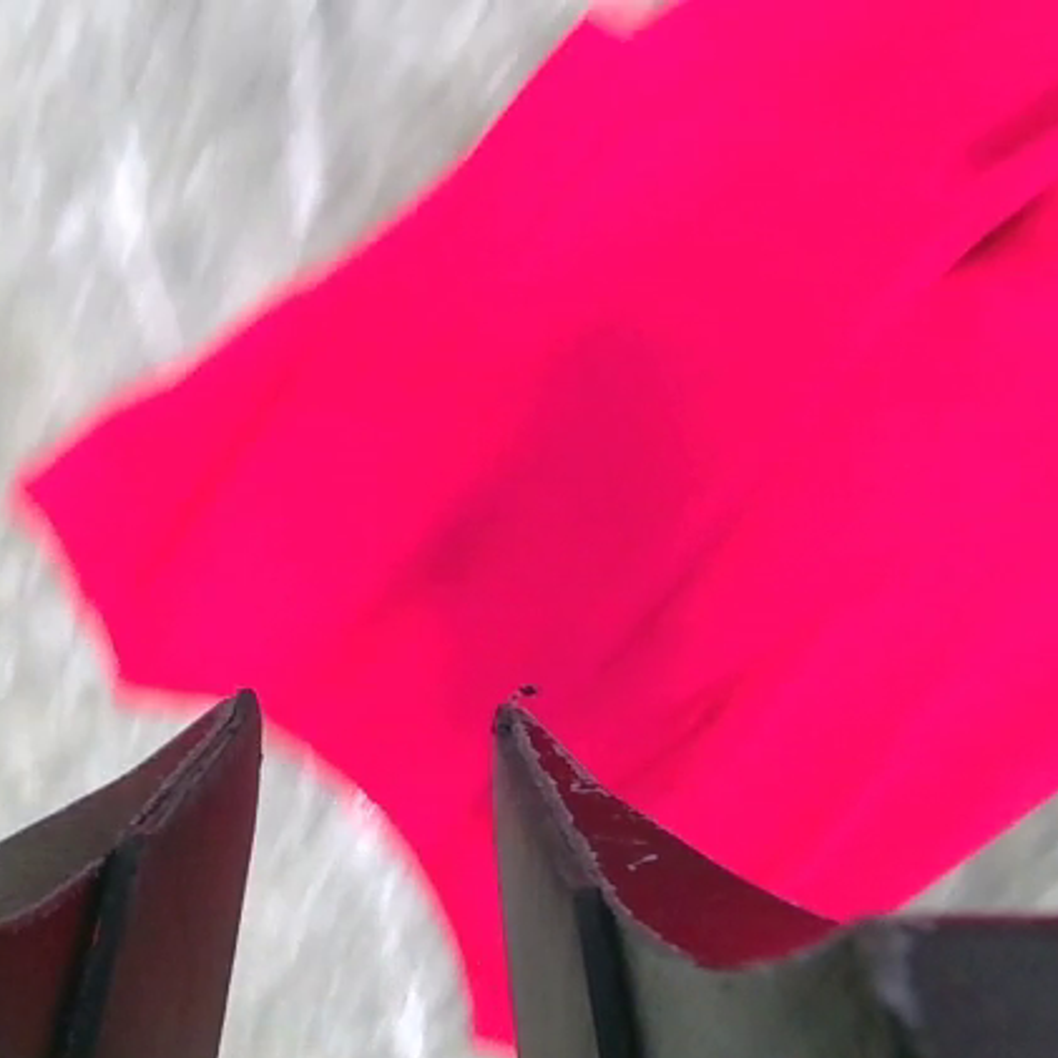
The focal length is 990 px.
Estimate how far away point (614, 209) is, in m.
0.232
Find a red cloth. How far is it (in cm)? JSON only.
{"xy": [765, 415], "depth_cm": 23.5}
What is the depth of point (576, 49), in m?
0.224
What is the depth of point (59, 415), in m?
0.251
